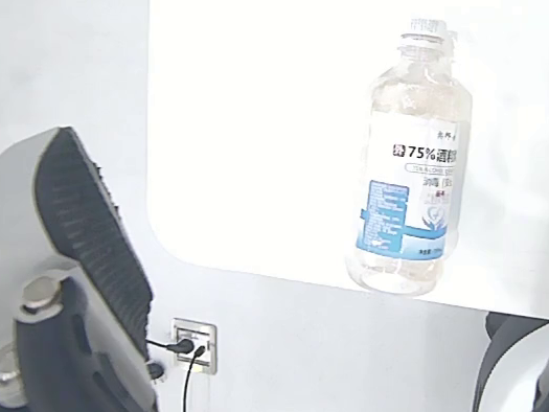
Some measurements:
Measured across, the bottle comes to 6.9cm.
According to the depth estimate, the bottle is 31.2cm from the camera.
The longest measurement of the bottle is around 17.9cm.
